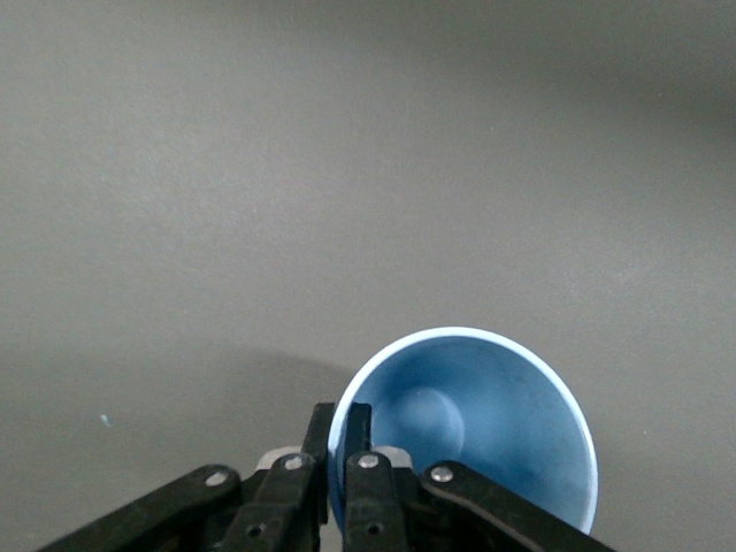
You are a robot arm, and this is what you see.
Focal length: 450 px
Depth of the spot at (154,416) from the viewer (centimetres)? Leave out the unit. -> 27.0
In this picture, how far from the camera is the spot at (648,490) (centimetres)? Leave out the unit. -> 27.6
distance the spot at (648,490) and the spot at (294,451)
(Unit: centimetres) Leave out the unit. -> 25.3
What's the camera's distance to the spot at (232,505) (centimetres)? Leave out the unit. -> 10.9
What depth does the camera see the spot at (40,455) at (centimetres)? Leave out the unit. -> 26.6
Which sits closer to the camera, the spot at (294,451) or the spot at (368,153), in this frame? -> spot at (294,451)
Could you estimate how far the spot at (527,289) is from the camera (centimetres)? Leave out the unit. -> 28.5
